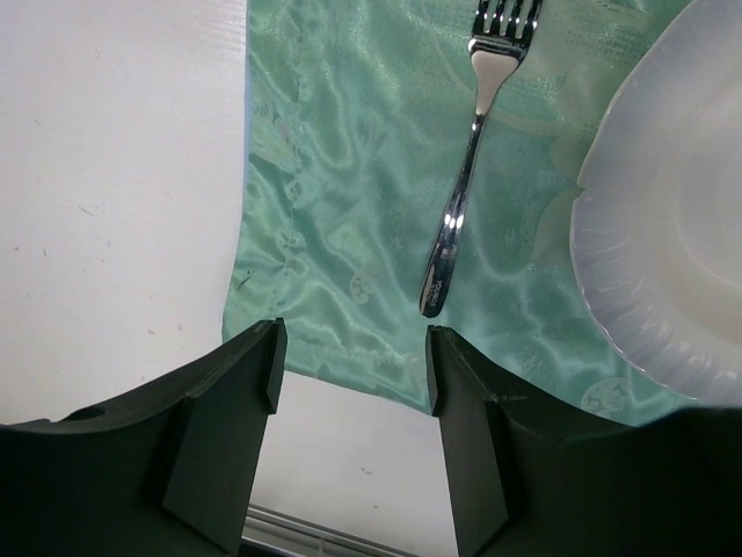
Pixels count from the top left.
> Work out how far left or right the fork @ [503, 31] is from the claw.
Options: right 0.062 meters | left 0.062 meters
right 0.062 meters
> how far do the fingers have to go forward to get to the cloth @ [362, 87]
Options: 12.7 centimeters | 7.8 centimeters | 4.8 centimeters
12.7 centimeters
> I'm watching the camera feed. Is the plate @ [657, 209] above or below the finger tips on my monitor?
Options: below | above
above
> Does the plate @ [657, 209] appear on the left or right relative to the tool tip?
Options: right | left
right
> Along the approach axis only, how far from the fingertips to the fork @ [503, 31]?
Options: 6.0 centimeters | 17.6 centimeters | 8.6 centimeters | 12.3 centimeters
12.3 centimeters
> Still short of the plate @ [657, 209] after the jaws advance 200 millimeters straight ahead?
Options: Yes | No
No
